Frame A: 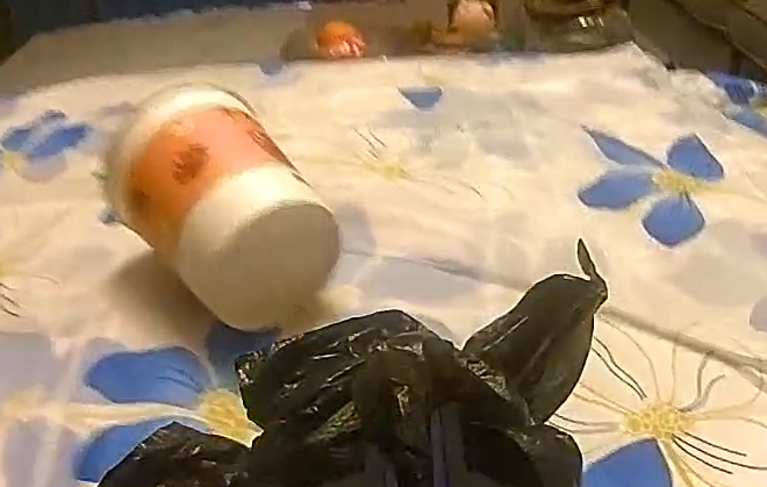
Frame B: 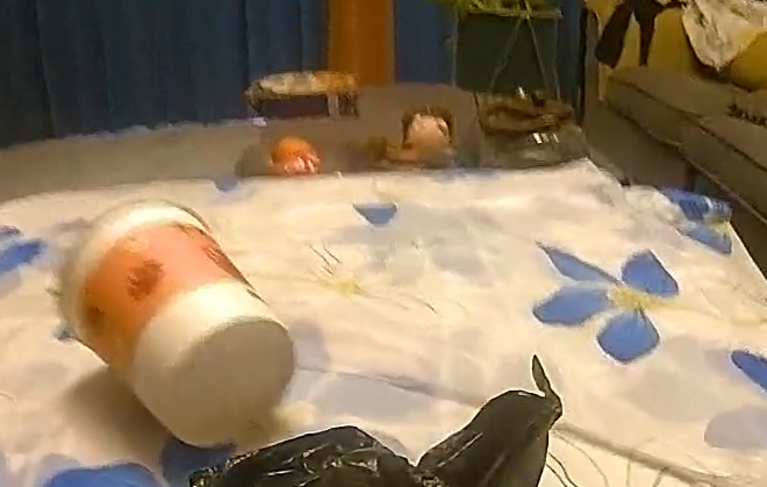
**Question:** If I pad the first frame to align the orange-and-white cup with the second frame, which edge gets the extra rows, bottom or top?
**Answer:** top

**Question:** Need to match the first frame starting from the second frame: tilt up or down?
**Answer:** down

